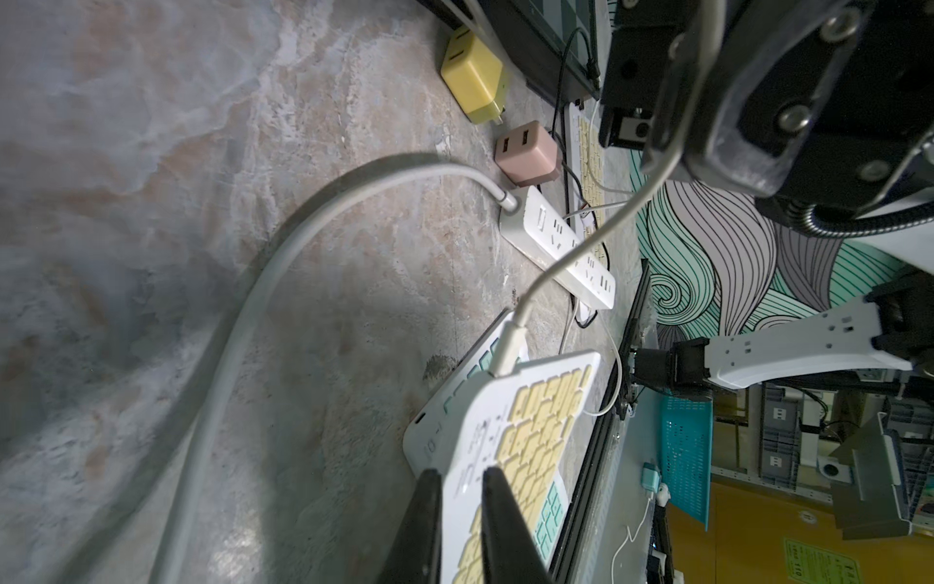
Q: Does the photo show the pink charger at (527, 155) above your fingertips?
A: Yes.
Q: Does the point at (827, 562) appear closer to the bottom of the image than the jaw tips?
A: Yes.
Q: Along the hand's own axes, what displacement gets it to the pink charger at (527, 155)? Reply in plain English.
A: In the end effector's own frame, reaching the pink charger at (527, 155) takes a move of 2.0in to the right, 2.6in up and 8.4in forward.
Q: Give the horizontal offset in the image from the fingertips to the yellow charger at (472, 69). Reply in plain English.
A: Probably 0.3in to the right.
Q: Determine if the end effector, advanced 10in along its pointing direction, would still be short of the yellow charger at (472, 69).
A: no
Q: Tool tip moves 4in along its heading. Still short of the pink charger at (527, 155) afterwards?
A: yes
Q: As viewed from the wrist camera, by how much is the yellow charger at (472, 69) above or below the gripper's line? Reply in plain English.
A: It's 4.5in up.
